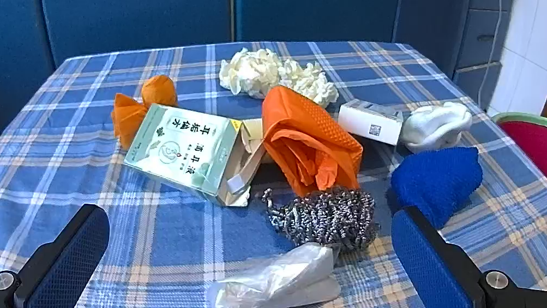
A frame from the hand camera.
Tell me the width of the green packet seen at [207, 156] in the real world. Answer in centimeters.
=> About 5.9 cm
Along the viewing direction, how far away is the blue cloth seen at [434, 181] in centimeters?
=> About 21.2 cm
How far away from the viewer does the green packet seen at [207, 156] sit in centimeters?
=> About 23.3 cm
